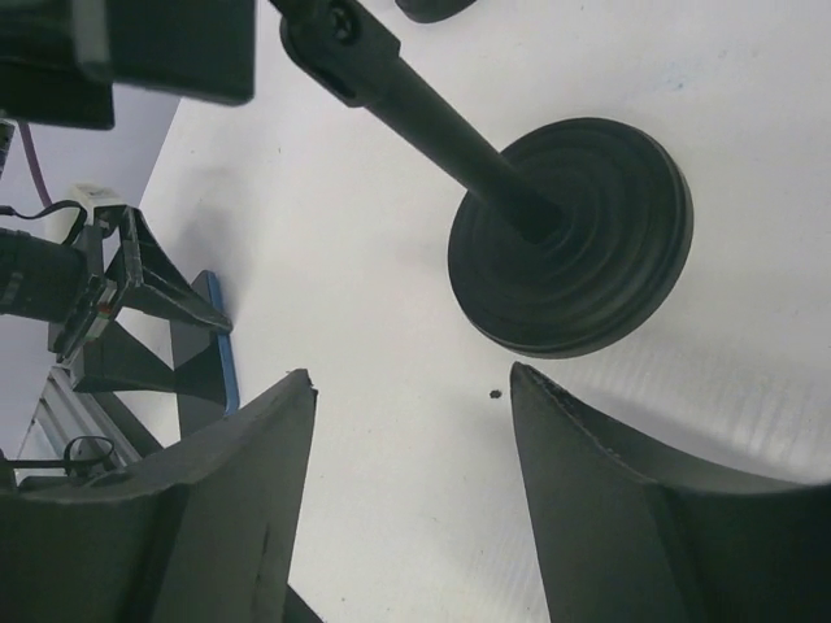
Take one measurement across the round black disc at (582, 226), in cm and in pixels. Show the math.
Real size: about 10.5 cm
Edge pixels: (490, 337), (653, 141)
Size in pixels = sqrt((653 - 490)^2 + (337 - 141)^2) = 255 px
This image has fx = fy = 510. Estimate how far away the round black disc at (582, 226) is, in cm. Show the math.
Depth = focal length * real size / size in pixels = 510 * 10.5 / 255 = 21.0 cm
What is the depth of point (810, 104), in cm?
18.5
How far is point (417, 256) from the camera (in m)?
0.293
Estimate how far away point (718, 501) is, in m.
0.048
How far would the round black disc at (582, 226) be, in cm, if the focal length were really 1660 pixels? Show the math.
Depth = focal length * real size / size in pixels = 1660 * 10.5 / 255 = 68.4 cm
